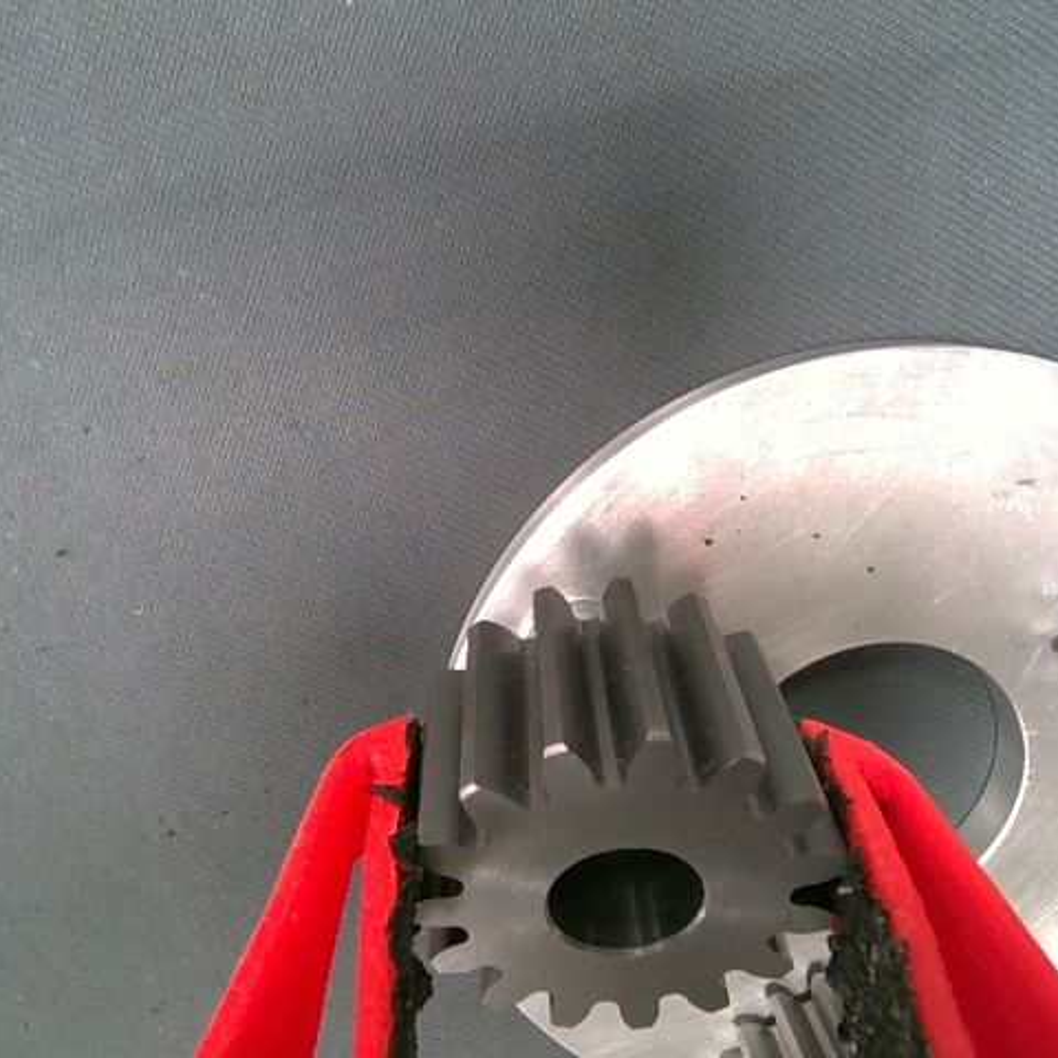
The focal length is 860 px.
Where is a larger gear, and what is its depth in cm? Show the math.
Pixel: (627, 825)
Opposite edges: (422, 803), (825, 803)
Apparent size = 825 − 422 = 403 px
Physical size ≈ 3.6 cm
Distance = focal length × physical size / apparent size = 860 × 3.6 / 403 = 7.7 cm
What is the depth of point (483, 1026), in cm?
15.5
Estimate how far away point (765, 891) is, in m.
0.081
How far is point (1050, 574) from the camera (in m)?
0.128
